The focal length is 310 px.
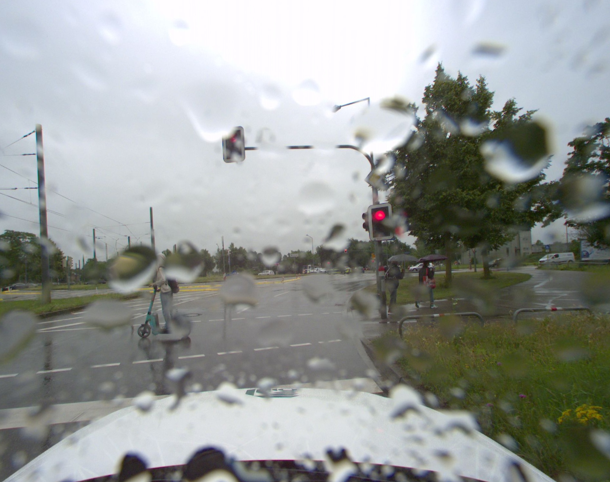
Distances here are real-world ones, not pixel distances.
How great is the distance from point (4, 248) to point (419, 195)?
90.9m

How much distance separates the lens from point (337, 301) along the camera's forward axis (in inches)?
529

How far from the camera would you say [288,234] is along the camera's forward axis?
46218 millimetres

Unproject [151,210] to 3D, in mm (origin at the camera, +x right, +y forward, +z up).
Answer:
(-17460, 33934, 3401)

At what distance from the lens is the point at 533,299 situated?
11624mm

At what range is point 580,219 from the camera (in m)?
40.2

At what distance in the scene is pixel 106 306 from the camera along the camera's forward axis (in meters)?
12.7

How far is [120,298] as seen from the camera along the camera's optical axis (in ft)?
48.7

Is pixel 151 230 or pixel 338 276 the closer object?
pixel 151 230

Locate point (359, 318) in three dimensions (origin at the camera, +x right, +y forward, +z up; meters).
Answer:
(1.52, 9.15, -2.22)

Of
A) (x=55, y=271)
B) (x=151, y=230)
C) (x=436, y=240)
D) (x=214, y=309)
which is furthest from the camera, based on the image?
(x=55, y=271)

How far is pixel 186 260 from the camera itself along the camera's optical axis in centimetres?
691

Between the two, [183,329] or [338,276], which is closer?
[183,329]

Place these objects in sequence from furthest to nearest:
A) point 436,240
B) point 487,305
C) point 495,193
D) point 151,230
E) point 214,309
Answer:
1. point 151,230
2. point 436,240
3. point 214,309
4. point 495,193
5. point 487,305

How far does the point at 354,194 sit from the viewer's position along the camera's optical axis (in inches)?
380

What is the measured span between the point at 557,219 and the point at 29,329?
1937 inches

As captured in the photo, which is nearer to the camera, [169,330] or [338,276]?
[169,330]

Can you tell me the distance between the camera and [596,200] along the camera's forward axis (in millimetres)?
39157

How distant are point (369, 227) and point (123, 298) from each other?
515 inches

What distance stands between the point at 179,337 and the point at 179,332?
220 mm

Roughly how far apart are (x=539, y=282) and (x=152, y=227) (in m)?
33.8

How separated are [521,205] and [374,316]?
19719mm

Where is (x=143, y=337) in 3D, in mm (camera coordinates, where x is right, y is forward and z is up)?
(-3653, 6524, -2142)
